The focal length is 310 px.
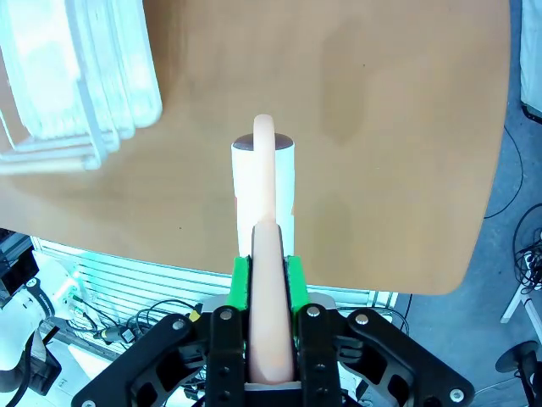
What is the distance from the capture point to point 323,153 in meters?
0.37

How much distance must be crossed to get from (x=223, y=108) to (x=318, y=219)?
19.1 cm

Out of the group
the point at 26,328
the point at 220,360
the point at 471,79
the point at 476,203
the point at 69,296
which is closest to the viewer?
the point at 220,360

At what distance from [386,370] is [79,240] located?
2.130 ft

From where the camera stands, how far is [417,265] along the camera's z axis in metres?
0.41

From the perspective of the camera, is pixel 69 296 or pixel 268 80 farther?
pixel 69 296

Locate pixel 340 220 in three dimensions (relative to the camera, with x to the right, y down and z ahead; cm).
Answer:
(9.3, 1.5, 40.5)

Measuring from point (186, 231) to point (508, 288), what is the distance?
160.8 cm

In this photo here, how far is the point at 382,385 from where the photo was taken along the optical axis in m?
0.10

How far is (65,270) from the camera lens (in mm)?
748

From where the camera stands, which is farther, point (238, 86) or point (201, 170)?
point (201, 170)

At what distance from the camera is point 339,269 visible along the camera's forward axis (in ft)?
1.43

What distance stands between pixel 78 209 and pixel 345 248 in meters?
0.50

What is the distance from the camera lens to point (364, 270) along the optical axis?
0.43 meters

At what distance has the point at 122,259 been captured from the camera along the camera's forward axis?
2.234 ft

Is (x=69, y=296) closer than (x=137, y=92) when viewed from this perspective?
No

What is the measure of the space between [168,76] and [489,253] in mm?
1461

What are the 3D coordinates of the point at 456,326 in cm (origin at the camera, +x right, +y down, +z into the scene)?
(101.1, 64.3, 139.1)

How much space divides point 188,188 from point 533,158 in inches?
53.26

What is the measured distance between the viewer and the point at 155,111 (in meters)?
0.38

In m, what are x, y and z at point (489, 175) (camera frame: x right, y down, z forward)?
(0.282, -0.044, 0.326)

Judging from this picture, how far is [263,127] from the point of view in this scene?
0.17m

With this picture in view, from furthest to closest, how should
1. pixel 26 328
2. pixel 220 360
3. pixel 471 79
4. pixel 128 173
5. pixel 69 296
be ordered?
pixel 69 296 → pixel 26 328 → pixel 128 173 → pixel 471 79 → pixel 220 360
